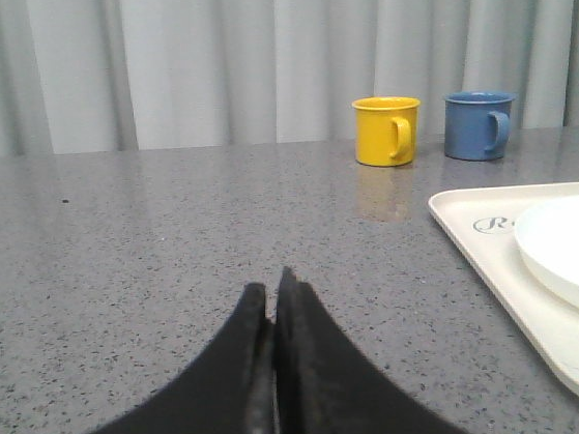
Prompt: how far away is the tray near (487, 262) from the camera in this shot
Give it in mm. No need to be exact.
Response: 345

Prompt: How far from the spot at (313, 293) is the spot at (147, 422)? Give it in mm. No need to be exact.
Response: 55

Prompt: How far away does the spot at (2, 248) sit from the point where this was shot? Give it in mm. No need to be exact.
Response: 423

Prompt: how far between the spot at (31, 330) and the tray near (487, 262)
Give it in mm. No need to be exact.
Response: 290

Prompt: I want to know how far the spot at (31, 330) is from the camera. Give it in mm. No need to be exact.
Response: 302

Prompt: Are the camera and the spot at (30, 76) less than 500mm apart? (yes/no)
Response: No

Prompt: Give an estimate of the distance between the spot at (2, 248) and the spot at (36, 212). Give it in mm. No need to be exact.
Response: 86

